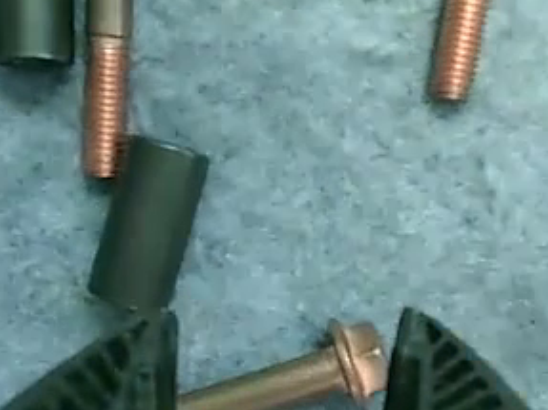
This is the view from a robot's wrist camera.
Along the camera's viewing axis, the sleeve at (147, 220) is 17.0 cm out.
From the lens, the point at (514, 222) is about 18.8 cm away.
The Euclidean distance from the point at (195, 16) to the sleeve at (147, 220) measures 4.7 cm.
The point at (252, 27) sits 18.4 cm from the camera.
